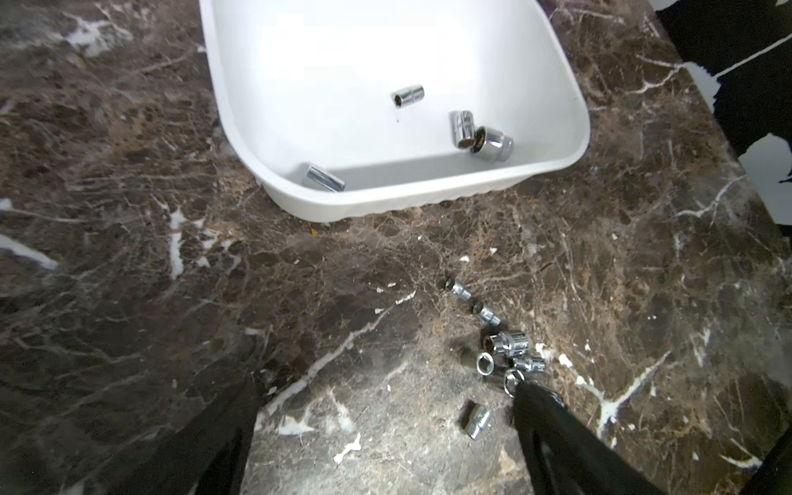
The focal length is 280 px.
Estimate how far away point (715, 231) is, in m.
0.330
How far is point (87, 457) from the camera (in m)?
0.129
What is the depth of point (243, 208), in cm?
17.9
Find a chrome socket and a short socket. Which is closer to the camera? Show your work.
Chrome socket: at (493, 145), depth ~ 22.4 cm
Short socket: at (479, 415), depth ~ 18.1 cm
Compare the depths: 18.1 < 22.4
Closer to the camera: short socket
